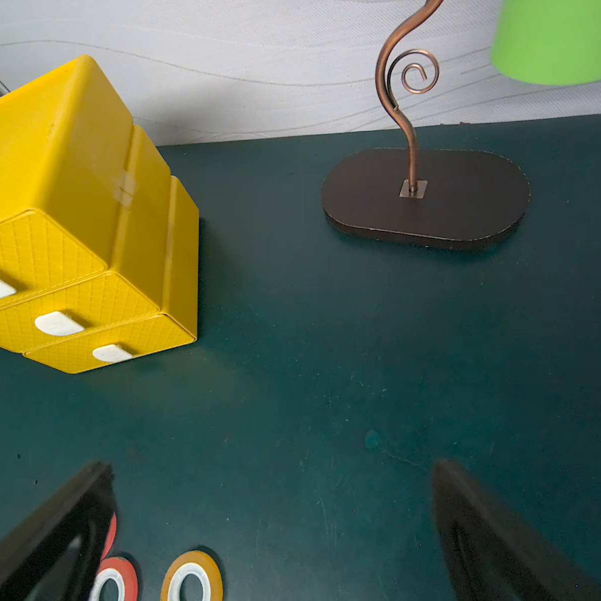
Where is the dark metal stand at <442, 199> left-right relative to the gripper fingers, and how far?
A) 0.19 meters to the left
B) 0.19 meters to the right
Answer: B
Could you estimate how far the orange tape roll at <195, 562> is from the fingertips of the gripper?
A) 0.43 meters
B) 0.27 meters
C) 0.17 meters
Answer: B
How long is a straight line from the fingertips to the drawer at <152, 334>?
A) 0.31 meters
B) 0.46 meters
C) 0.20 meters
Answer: A
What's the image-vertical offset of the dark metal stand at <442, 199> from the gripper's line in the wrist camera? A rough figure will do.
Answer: 0.01 meters up.
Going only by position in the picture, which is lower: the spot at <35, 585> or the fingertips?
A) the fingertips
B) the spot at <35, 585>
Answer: B
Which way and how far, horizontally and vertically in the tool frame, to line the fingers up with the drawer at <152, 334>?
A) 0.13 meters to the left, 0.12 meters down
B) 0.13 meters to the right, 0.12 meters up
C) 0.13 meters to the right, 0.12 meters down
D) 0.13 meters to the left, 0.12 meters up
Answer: A
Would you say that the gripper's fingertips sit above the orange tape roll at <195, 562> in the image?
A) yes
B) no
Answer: A
